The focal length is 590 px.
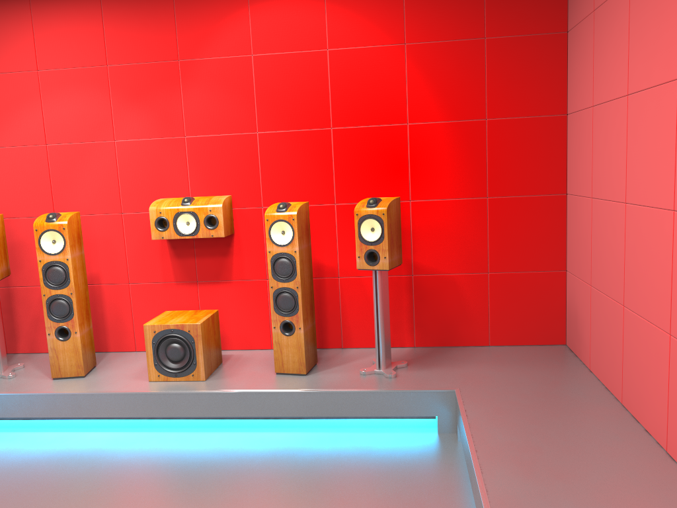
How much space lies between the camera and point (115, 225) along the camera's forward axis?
4114mm

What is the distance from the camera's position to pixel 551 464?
2.38 metres

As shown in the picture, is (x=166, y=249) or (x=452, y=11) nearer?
(x=452, y=11)

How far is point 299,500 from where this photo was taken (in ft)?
8.73

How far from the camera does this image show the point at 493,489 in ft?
7.28

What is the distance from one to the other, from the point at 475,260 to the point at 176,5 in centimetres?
259

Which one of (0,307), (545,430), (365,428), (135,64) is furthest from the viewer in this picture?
(0,307)

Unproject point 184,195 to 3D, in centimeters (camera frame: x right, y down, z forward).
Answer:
(-106, -40, 403)

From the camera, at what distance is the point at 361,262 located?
3436 mm

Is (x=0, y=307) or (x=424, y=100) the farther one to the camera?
(x=0, y=307)

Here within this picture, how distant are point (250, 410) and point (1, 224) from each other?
6.77 feet

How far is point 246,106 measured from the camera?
153 inches

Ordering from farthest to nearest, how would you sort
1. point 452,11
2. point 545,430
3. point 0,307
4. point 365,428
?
point 0,307 → point 452,11 → point 365,428 → point 545,430

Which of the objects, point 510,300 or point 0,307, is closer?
point 510,300

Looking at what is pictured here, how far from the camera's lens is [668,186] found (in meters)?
2.33

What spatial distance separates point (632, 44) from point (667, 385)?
1.50 meters

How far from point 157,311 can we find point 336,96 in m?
1.95

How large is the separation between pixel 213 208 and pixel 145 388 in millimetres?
1184

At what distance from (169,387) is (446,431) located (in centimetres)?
162

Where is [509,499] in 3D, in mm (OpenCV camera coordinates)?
(626, 897, 2147)

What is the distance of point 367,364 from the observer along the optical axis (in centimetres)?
371

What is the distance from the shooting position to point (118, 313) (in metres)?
4.21

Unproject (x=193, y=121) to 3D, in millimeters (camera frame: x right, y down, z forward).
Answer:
(-978, -893, 3952)
